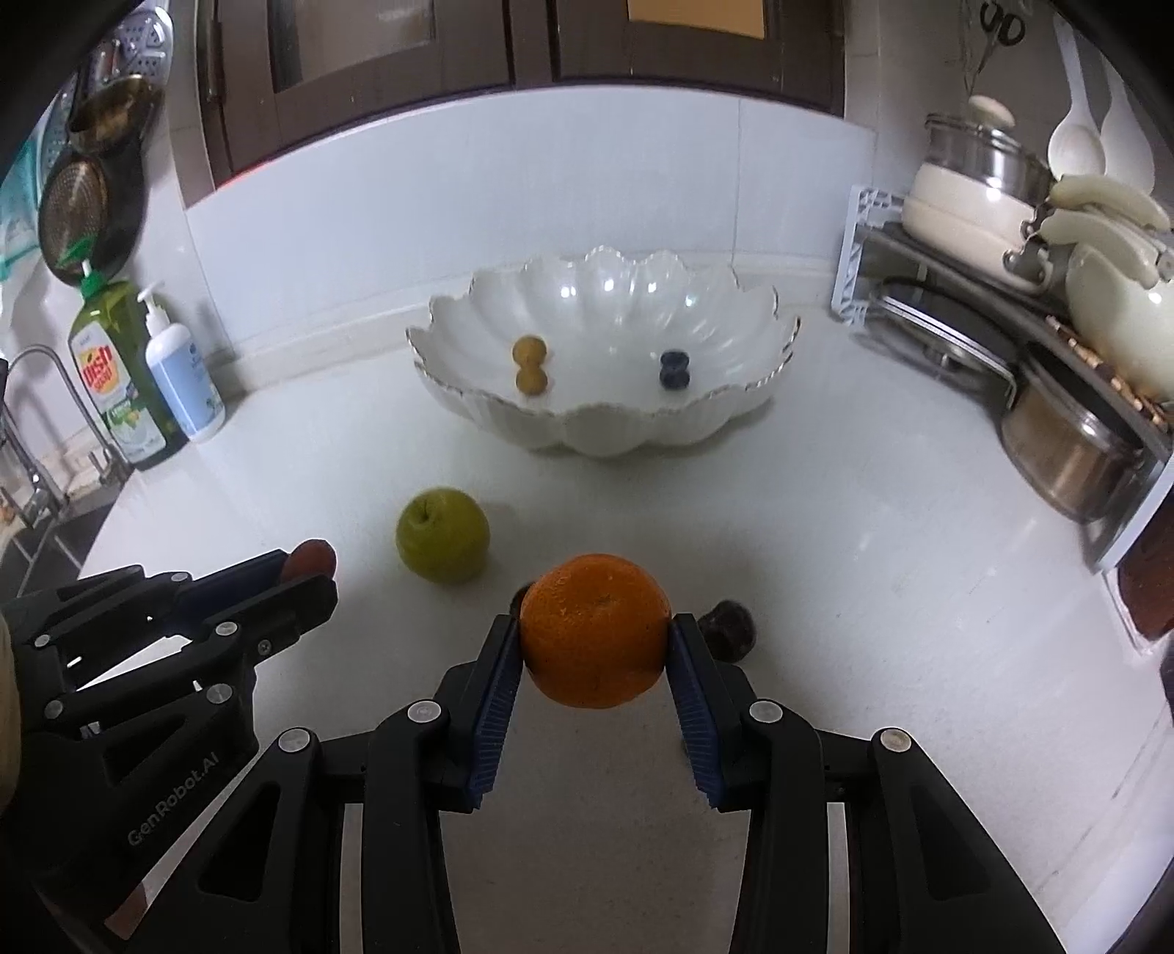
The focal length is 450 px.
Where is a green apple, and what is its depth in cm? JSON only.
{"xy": [442, 534], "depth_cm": 20.4}
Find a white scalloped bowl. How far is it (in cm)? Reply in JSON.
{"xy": [588, 434], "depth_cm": 23.5}
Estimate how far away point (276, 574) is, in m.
0.132
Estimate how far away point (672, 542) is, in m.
0.244
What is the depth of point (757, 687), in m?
0.184
